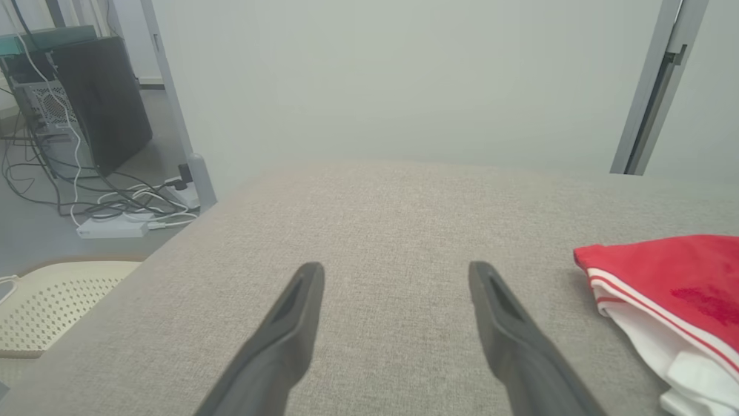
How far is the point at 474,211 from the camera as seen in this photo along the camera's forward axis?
35.3 cm

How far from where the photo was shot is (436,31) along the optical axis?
66.3cm

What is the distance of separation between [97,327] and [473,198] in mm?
342

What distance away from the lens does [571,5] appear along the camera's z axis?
589mm

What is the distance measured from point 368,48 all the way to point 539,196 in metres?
0.48

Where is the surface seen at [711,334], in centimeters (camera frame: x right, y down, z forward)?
(18.6, 6.8, 17.5)

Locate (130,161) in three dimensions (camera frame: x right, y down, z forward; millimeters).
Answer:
(-1040, -202, 1661)

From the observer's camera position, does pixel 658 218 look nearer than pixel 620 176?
Yes

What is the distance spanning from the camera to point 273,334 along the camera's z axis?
2.97 inches

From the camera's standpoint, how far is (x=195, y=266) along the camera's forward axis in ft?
1.05

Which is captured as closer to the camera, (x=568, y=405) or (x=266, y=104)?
(x=568, y=405)

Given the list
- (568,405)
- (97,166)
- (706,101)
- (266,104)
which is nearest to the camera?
(568,405)

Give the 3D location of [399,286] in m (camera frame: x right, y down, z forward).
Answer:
(0.022, 0.058, 0.266)

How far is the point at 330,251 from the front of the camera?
1.029ft

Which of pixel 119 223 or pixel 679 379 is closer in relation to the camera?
pixel 679 379

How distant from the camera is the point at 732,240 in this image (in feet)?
0.73

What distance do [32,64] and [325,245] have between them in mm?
1350

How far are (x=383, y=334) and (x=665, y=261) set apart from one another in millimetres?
196

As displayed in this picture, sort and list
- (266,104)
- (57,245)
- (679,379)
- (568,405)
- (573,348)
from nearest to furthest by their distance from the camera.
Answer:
(568,405), (679,379), (573,348), (266,104), (57,245)

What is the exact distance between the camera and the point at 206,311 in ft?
0.87

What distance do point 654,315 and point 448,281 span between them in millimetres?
129

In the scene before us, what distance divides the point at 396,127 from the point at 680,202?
1.717 feet

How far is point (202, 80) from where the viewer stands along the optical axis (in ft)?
2.72
